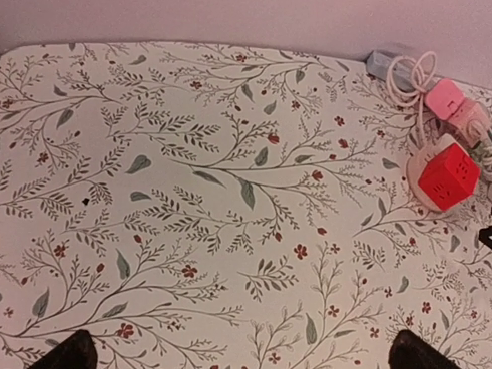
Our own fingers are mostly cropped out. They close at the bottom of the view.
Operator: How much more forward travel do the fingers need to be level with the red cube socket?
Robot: 292 mm
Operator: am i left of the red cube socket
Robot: yes
